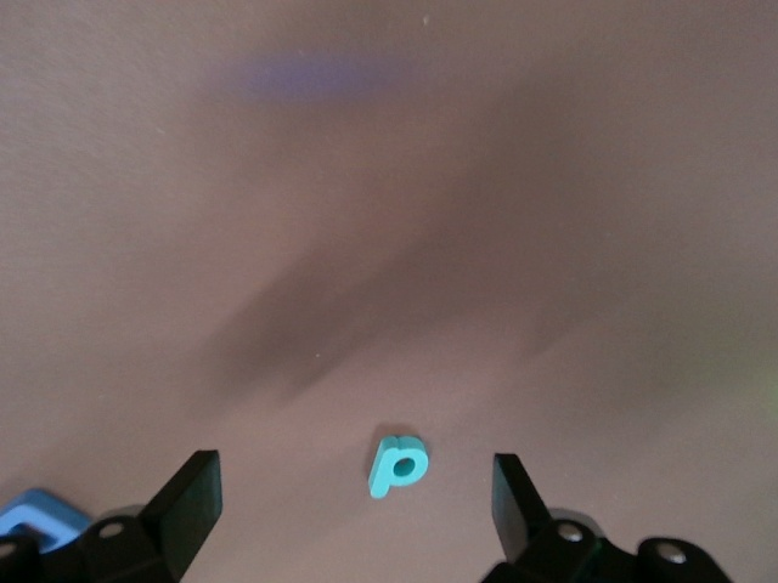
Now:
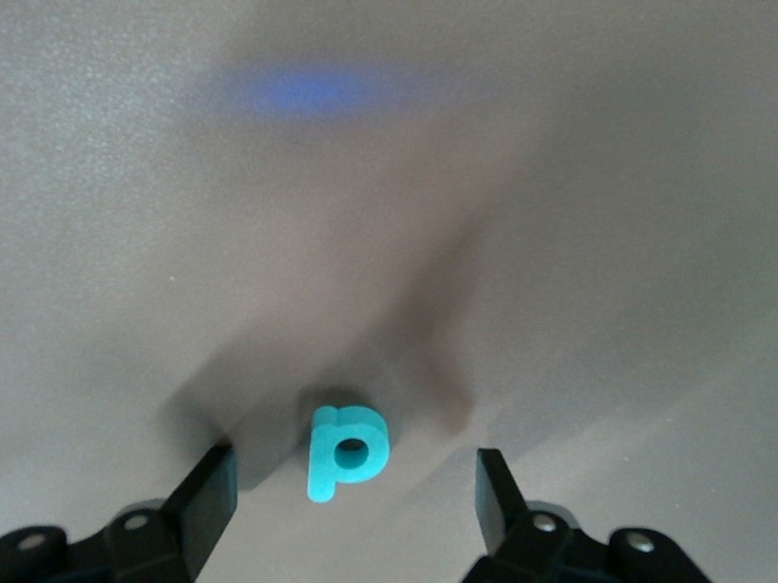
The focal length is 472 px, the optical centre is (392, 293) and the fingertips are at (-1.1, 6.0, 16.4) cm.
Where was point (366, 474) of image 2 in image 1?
[411, 480]
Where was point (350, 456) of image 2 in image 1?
[403, 468]
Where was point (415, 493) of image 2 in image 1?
[445, 494]
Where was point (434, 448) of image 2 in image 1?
[462, 459]
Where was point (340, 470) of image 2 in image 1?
[394, 477]
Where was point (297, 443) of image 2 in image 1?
[366, 458]
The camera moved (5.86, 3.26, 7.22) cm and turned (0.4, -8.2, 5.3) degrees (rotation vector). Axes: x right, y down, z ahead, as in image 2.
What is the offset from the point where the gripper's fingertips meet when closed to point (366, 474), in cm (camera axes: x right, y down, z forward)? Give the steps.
In image 1: (411, 480)
Lens distortion: small
Corrected for the turn = (411, 480) rotated by (-0.4, 8.2, -5.3) degrees = (497, 482)
Parallax in x = 497 - 366 = 131 px
Pixels from centre = 497 - 392 = 105 px
Depth = (focal length · move right - pixels from centre · move ahead) / parallax = (472 · 5.86 - 105 · 7.22) / 131 = (2765.92 - 758.1) / 131 = 2007.82 / 131 = 15.3 cm
Right of the camera = (x - centre x) · depth / focal length = (366 - 392) · 15.3 / 472 = -0.8 cm
Down from the camera = (y - centre y) · depth / focal length = (474 - 293) · 15.3 / 472 = 5.9 cm
Offset = (right, down, depth) - fingertips = (-0.8, 5.9, 15.3) - (-1.1, 6.0, 16.4) = (0.3, -0.1, -1.1) cm
Between the fingers? yes
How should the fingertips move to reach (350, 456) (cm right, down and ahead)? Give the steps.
In image 1: (403, 468)
Lens distortion: small
Corrected for the turn = (403, 468) rotated by (-0.4, 8.2, -5.3) degrees = (488, 470)
Parallax in x = 488 - 350 = 138 px
Pixels from centre = 488 - 392 = 96 px
Depth = (focal length · move right - pixels from centre · move ahead) / parallax = (472 · 5.86 - 96 · 7.22) / 138 = (2765.92 - 693.12) / 138 = 2072.8 / 138 = 15.0 cm
Right of the camera = (x - centre x) · depth / focal length = (350 - 392) · 15.0 / 472 = -1.3 cm
Down from the camera = (y - centre y) · depth / focal length = (456 - 293) · 15.0 / 472 = 5.2 cm
Offset = (right, down, depth) - fingertips = (-1.3, 5.2, 15.0) - (-1.1, 6.0, 16.4) = (-0.2, -0.8, -1.4) cm
Between the fingers? yes
